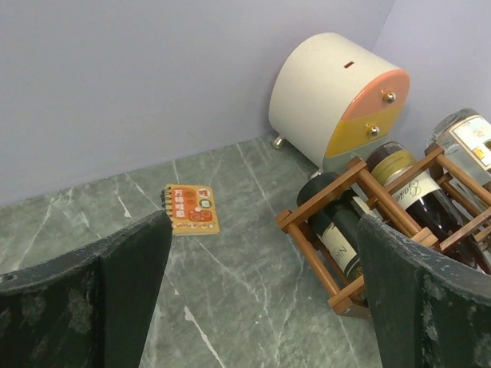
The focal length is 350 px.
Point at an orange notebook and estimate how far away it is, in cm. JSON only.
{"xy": [187, 199], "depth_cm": 57.9}
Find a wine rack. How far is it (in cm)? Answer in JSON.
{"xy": [346, 304], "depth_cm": 33.6}
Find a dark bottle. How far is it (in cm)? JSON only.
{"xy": [422, 199], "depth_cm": 48.6}
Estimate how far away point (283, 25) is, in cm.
62.3
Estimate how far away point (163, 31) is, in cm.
48.8
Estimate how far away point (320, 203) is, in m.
0.401
